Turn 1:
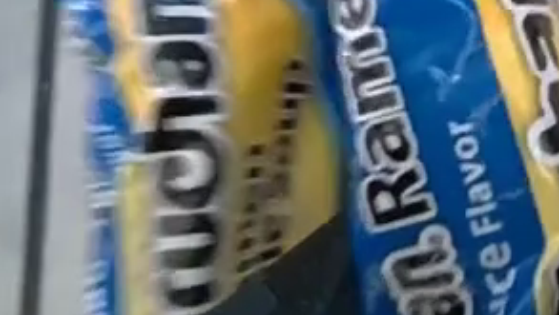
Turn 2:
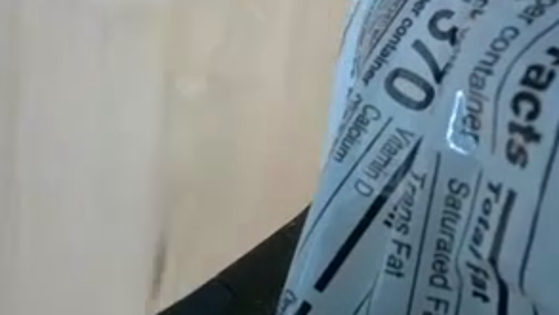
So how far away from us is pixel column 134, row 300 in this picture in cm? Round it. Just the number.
23
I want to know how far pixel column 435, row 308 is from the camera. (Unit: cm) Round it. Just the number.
6
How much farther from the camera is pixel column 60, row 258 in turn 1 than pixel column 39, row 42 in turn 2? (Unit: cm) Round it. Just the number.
119
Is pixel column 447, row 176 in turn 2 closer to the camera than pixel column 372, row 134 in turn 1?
yes
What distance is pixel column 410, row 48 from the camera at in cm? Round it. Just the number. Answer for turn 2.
7
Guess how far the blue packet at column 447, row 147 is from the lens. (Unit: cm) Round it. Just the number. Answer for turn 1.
8
